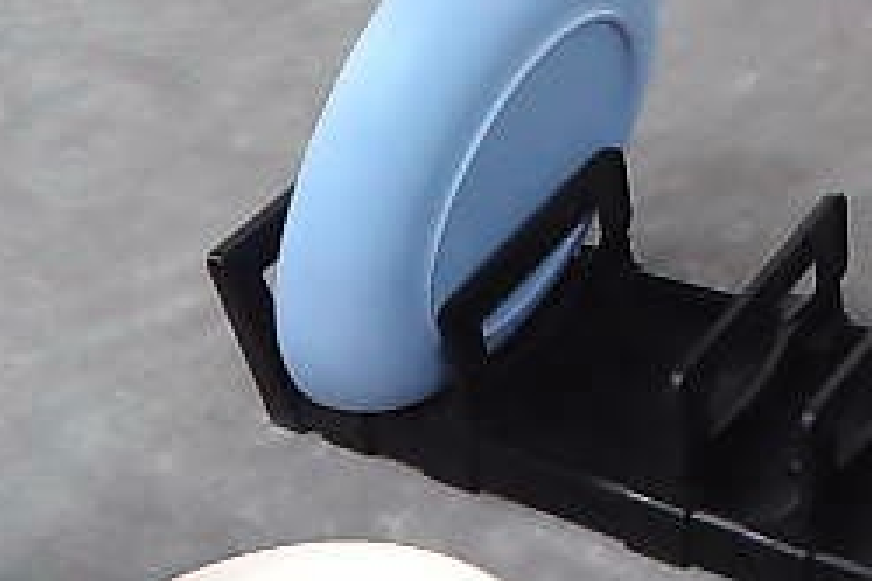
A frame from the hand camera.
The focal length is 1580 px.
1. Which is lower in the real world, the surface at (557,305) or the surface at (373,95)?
The surface at (557,305)
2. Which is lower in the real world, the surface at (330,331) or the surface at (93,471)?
The surface at (93,471)
